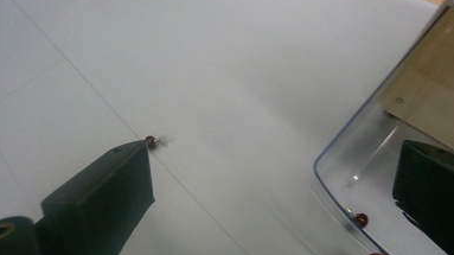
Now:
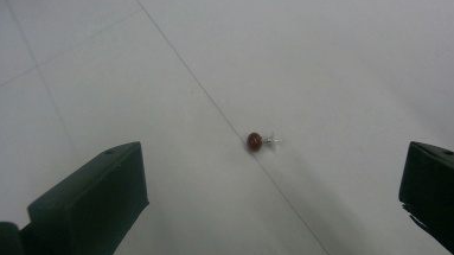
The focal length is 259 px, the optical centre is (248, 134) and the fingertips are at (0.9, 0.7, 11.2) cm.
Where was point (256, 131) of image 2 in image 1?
[154, 135]
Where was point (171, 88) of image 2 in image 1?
[90, 114]
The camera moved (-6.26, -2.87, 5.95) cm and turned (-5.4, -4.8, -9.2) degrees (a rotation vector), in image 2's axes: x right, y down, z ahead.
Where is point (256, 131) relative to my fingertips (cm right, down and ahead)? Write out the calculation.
In image 1: (154, 135)
Lens distortion: small
With the camera's turn undone = (154, 135) rotated by (5.4, 4.8, 9.2) degrees = (180, 98)
Shift in x = 180 − 256 = -76 px
Pixels from centre = 180 − 248 = -68 px
Depth = (focal length × move right − pixels from centre × move ahead) / shift = (259 × (-6.26) − (-68) × 5.95) / (-76) = (-1621.34 − (-404.6)) / (-76) = -1216.74 / (-76) = 16.0 cm
Right of the camera = (x − centre x) × depth / focal length = (256 − 248) × 16.0 / 259 = 0.5 cm
Down from the camera = (y − centre y) × depth / focal length = (131 − 134) × 16.0 / 259 = -0.2 cm
Offset = (right, down, depth) − fingertips = (0.5, -0.2, 16.0) − (0.9, 0.7, 11.2) = (-0.4, -0.9, 4.8) cm
Between the fingers? no
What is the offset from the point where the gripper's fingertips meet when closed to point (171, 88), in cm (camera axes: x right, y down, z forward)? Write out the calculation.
In image 1: (90, 114)
Lens distortion: small
With the camera's turn undone = (90, 114) rotated by (5.4, 4.8, 9.2) degrees = (123, 68)
Shift in x = 123 − 171 = -48 px
Pixels from centre = 123 − 248 = -125 px
Depth = (focal length × move right − pixels from centre × move ahead) / shift = (259 × (-6.26) − (-125) × 5.95) / (-48) = (-1621.34 − (-743.75)) / (-48) = -877.59 / (-48) = 18.3 cm
Right of the camera = (x − centre x) × depth / focal length = (171 − 248) × 18.3 / 259 = -5.4 cm
Down from the camera = (y − centre y) × depth / focal length = (88 − 134) × 18.3 / 259 = -3.3 cm
Offset = (right, down, depth) − fingertips = (-5.4, -3.3, 18.3) − (0.9, 0.7, 11.2) = (-6.3, -4.0, 7.1) cm
Between the fingers? no
